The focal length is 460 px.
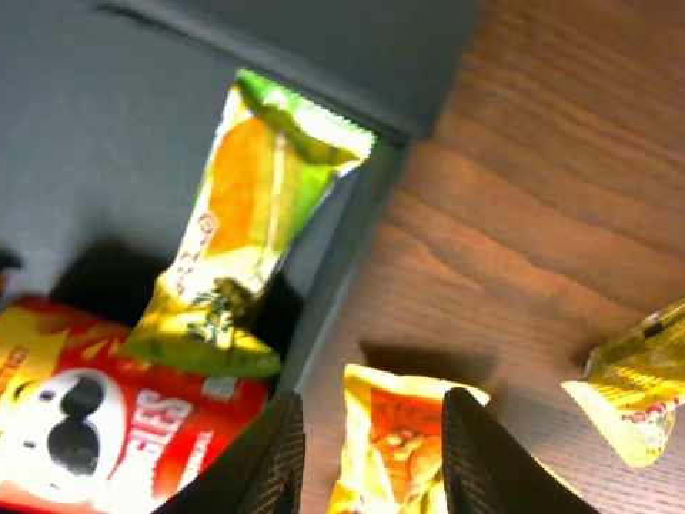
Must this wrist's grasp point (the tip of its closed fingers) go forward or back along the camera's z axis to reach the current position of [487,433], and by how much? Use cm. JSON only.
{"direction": "back", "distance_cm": 2.1}

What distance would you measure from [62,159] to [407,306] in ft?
0.505

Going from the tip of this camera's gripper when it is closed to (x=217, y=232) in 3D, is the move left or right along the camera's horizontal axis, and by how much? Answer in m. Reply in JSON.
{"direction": "left", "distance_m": 0.049}

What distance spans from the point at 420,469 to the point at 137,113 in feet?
0.609

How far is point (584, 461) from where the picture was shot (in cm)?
24.1

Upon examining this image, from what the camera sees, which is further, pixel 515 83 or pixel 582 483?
pixel 582 483

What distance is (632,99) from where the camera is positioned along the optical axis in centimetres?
18.3

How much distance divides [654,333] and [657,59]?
12.2 cm

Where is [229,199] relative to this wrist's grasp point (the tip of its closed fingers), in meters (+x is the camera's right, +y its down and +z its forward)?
(-0.044, -0.055, 0.070)

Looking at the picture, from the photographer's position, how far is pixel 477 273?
0.206 m

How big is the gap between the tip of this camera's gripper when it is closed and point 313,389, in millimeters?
133

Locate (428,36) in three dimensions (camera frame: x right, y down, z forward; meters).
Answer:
(0.033, -0.084, 0.175)

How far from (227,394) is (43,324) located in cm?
6.9

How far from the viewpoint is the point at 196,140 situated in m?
0.184

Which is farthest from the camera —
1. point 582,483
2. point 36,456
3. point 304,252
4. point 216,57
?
point 582,483

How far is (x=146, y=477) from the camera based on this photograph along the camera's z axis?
0.154 metres

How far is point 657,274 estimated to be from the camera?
20.8cm

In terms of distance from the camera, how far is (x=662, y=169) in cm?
19.2

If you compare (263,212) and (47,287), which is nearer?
(263,212)

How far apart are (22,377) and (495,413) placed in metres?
0.200

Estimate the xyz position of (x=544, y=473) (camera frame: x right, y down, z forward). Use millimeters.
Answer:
(28, 30, 62)

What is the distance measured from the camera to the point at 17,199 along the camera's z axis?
190mm

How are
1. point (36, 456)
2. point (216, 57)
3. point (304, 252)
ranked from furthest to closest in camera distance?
point (304, 252), point (216, 57), point (36, 456)

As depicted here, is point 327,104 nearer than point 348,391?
Yes

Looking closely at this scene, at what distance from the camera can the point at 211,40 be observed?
0.567 ft

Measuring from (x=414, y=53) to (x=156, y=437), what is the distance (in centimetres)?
16.6

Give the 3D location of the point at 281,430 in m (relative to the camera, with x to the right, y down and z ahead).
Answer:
(-0.011, 0.031, 0.082)
